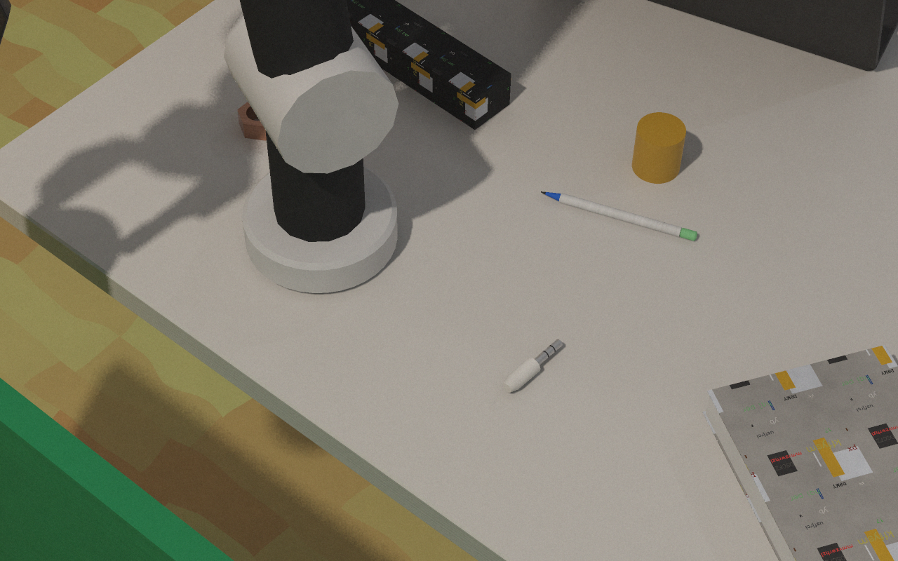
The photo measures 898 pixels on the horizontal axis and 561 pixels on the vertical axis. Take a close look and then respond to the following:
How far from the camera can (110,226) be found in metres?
1.286

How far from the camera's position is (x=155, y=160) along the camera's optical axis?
133.6cm

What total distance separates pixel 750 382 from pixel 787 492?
0.314 ft

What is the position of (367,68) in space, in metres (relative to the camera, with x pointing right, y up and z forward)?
(-0.057, 0.147, 1.102)

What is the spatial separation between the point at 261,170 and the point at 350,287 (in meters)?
0.154

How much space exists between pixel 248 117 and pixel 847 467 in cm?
58.1

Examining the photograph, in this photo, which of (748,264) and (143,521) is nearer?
(143,521)

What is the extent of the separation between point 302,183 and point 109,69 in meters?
1.292

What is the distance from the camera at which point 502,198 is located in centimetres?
131.1

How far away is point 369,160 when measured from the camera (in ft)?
4.391

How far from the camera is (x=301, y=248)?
122.6 centimetres

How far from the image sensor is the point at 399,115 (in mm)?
1374

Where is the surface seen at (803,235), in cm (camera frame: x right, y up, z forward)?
(28.8, 3.7, 128.9)

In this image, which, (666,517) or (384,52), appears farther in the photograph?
(384,52)

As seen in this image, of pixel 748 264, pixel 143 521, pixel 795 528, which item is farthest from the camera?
pixel 748 264

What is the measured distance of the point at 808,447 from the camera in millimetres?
1121

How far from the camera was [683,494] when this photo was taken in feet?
3.695

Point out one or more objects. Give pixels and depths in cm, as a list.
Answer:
- pen [624,215]: 129.1 cm
- box [431,61]: 136.4 cm
